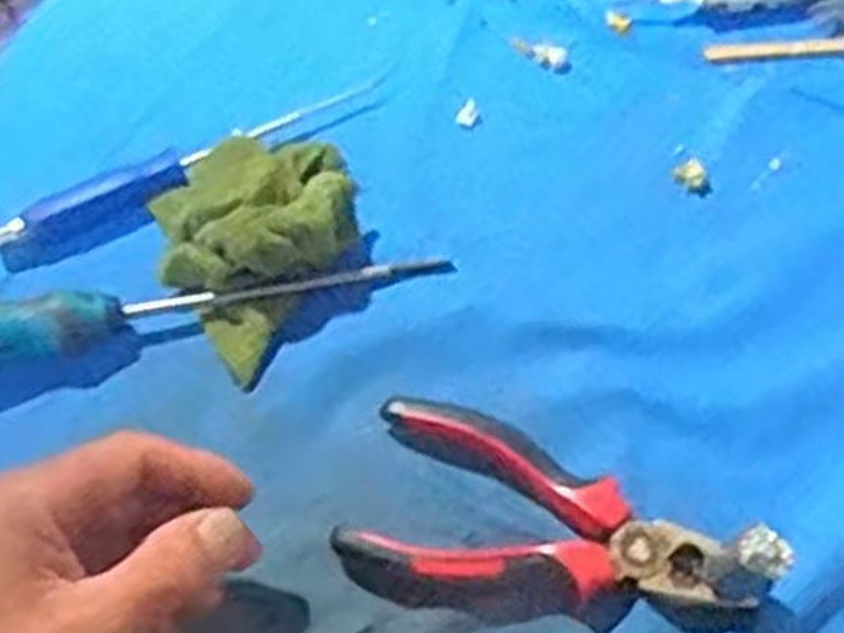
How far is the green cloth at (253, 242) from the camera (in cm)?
54.2
